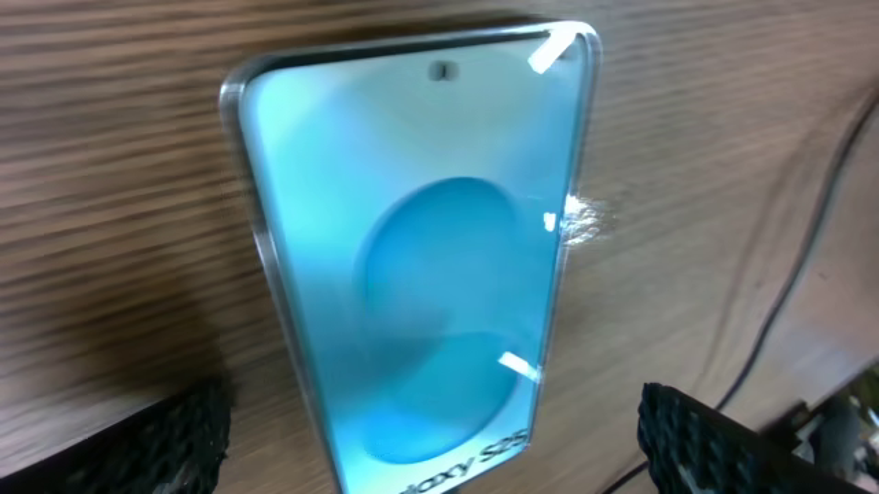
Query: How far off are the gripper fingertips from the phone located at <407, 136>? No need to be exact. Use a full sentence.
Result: The distance from the fingertips to the phone located at <407, 136> is 6 centimetres.
